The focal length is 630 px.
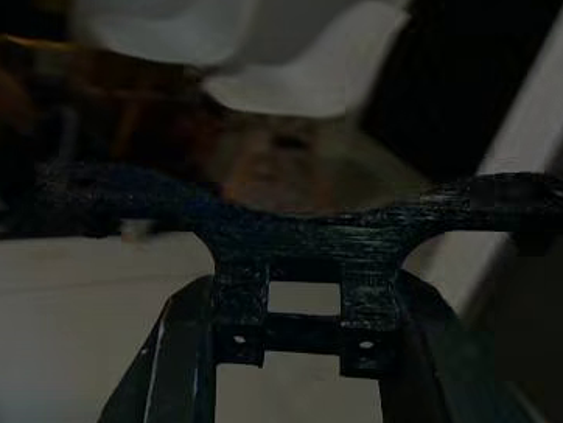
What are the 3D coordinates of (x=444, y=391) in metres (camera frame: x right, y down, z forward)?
(0.019, 0.021, 0.077)

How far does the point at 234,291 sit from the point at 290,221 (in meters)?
0.016

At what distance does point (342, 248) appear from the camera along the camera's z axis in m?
0.099

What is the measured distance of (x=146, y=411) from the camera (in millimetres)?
74

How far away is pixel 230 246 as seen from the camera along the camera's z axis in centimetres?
10.0

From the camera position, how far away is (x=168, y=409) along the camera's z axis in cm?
7.4

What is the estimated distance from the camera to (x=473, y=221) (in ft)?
0.347

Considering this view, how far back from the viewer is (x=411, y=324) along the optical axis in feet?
0.286

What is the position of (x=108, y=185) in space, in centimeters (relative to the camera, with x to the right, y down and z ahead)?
(-3.0, -0.4, 10.6)

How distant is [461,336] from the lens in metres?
0.086

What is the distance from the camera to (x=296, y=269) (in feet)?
0.328

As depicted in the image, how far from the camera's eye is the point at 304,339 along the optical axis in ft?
0.311

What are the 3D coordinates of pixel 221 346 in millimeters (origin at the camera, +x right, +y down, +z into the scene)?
(-9, 20, 94)

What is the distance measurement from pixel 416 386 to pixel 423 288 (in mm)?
16
